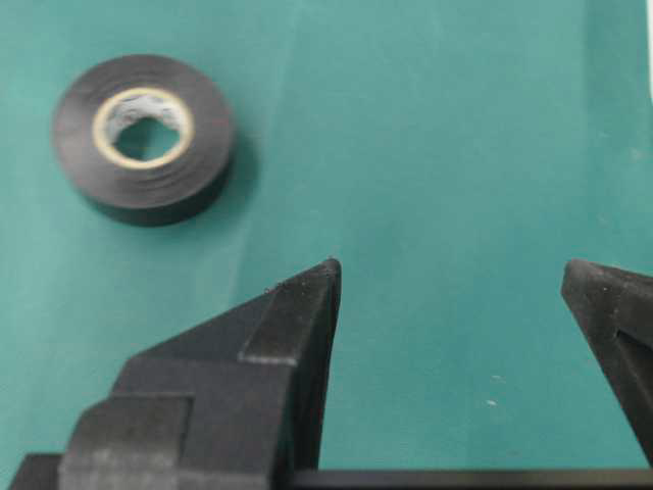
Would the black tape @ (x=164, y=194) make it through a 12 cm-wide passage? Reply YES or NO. YES
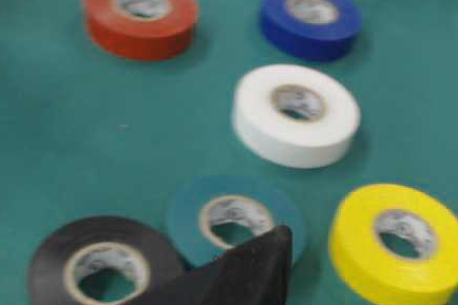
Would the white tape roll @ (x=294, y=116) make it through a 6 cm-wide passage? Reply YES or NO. NO
